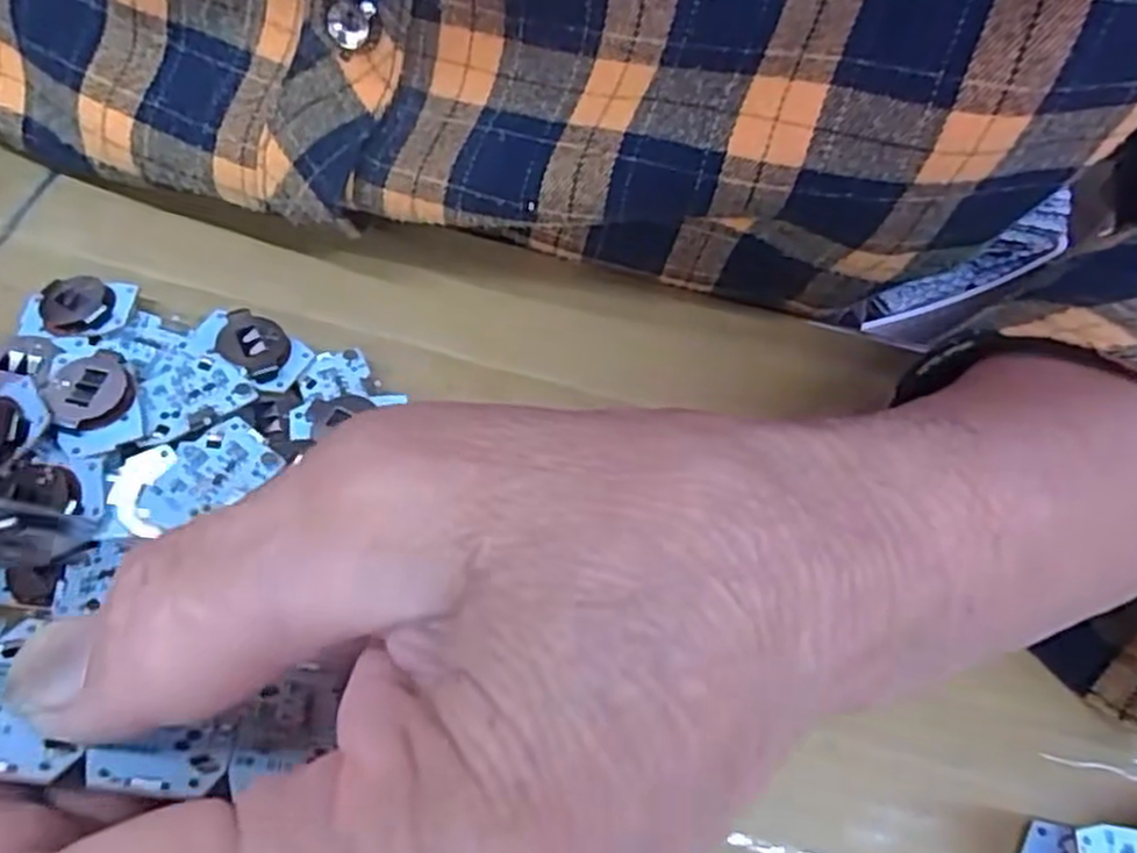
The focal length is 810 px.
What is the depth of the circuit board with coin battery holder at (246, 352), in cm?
20.8
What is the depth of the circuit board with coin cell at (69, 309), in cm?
21.0
